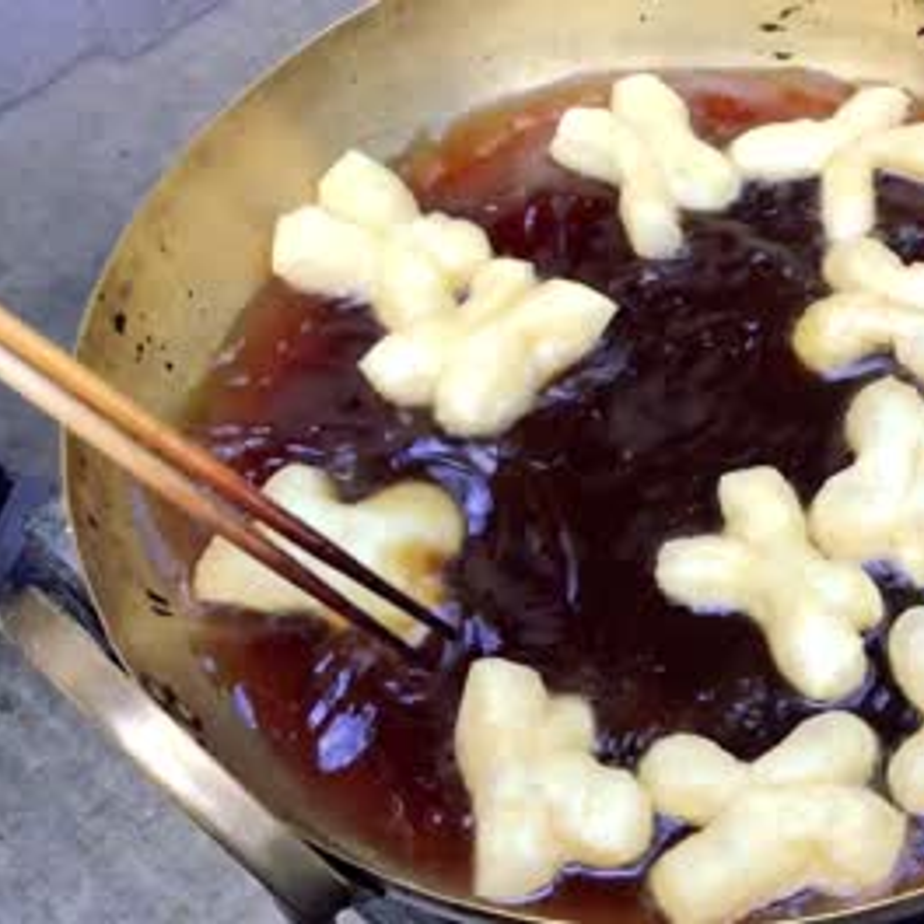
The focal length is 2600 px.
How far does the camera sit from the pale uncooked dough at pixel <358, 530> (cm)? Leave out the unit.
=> 85.8
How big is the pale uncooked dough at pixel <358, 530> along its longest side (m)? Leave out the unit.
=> 0.090
